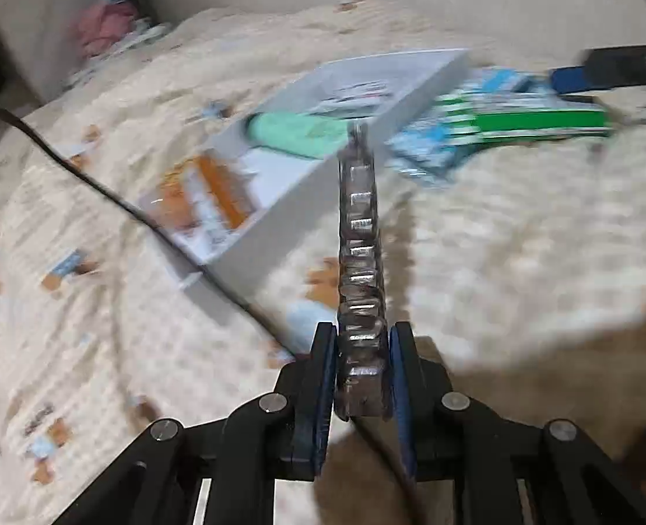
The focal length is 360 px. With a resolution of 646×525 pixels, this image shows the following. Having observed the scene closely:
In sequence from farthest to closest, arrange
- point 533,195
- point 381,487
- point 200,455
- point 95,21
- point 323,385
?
point 95,21, point 533,195, point 381,487, point 323,385, point 200,455

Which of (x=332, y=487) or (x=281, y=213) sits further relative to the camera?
(x=281, y=213)

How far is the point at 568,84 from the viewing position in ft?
0.57

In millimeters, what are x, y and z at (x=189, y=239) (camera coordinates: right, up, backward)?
(-111, 18, -282)

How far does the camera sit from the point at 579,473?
4.8 cm

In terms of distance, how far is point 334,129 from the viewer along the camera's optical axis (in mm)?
282

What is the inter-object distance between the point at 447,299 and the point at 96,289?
14.21 inches

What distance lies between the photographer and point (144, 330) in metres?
0.26

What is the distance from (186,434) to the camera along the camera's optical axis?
0.244 ft

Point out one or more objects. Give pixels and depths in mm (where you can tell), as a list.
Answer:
- dark ridged clip (362,254): 139 mm
- white tray (300,219): 195 mm
- black cable (97,191)

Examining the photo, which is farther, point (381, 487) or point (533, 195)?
point (533, 195)

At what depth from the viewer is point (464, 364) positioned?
0.422 ft

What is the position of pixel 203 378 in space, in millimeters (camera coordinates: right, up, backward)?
(-73, -69, -199)

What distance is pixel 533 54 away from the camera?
492 mm

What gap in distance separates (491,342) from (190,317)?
0.18 metres

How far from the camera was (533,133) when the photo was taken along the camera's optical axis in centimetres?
18.8

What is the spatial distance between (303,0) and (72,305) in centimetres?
90.4

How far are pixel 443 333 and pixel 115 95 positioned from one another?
0.54 m
